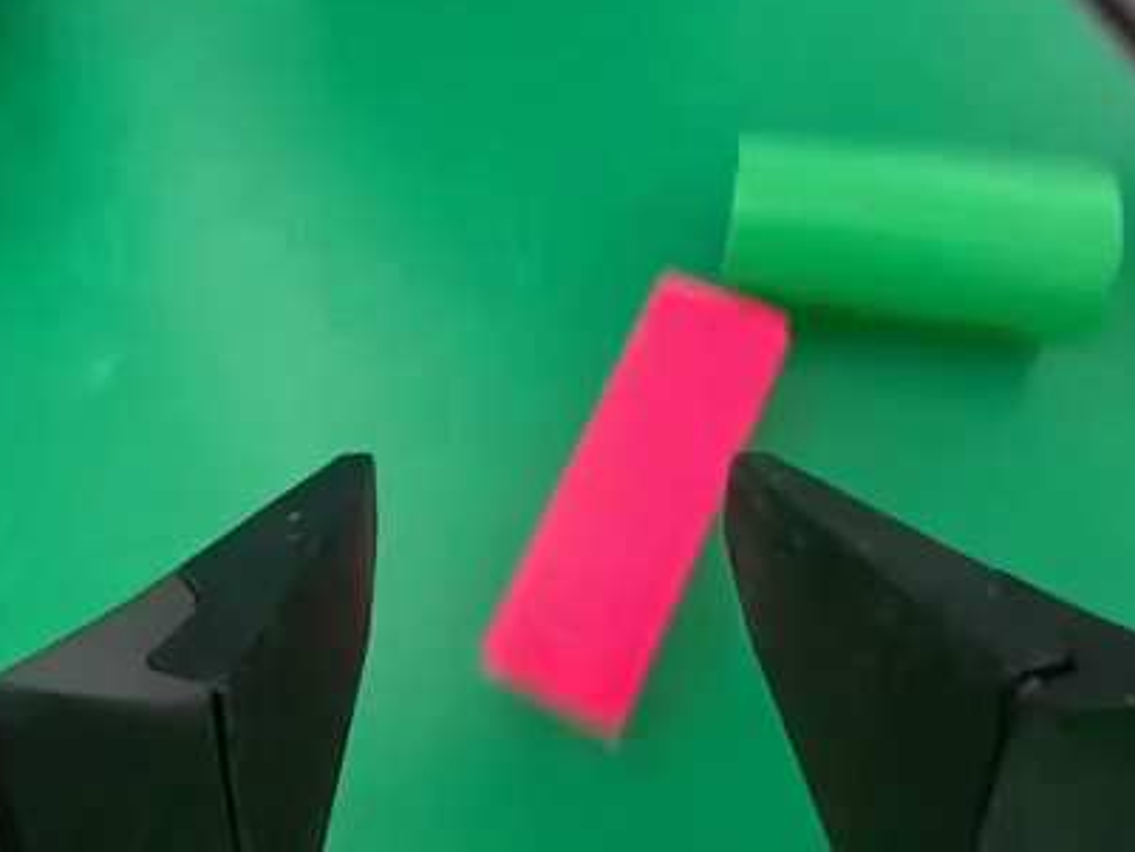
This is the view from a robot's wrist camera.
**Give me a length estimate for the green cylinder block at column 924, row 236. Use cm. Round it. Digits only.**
6

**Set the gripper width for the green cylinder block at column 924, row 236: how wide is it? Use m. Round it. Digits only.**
0.03

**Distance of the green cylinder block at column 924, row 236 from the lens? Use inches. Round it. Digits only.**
6

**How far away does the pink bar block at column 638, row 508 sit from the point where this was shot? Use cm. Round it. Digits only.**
15

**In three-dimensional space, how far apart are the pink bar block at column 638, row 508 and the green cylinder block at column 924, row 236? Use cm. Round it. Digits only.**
6

